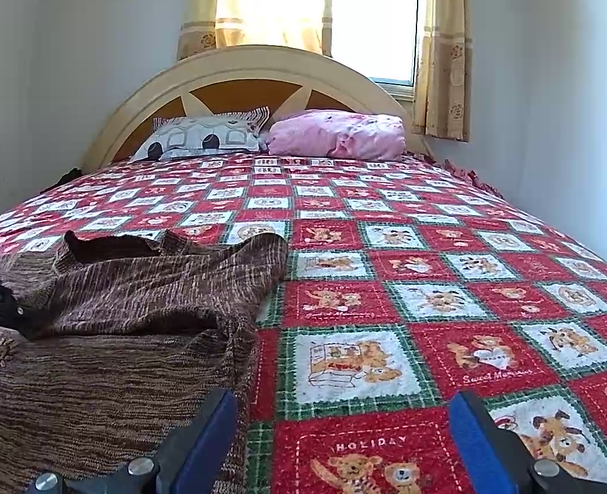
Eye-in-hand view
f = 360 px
Nearer to camera: point 81,90, or point 114,374? point 114,374
What's the depth of point 590,223 in this frame? 125.2cm
Looking at this photo, what's the depth of point 275,432? 15.7cm
